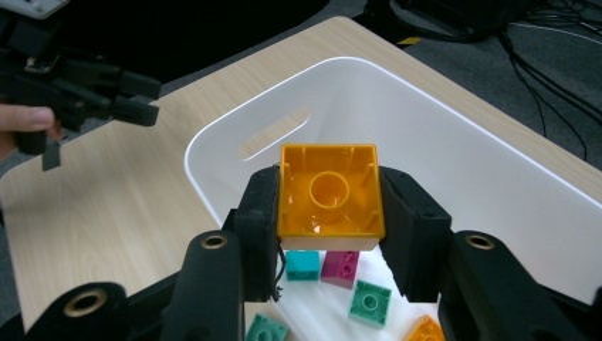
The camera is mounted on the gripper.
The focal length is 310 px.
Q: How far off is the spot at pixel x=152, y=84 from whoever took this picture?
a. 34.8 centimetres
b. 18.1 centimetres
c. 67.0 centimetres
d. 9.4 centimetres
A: a. 34.8 centimetres
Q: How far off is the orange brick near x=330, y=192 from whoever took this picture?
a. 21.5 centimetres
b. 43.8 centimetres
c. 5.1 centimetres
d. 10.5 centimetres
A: d. 10.5 centimetres
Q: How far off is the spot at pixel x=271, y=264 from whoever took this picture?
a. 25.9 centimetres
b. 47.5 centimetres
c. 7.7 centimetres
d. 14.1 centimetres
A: c. 7.7 centimetres
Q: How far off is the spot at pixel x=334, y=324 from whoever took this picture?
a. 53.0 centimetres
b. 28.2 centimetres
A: b. 28.2 centimetres
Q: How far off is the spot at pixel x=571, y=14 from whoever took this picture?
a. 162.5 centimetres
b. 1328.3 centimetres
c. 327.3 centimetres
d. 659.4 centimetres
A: a. 162.5 centimetres
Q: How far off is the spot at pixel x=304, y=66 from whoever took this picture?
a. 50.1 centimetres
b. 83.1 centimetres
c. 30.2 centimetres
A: a. 50.1 centimetres
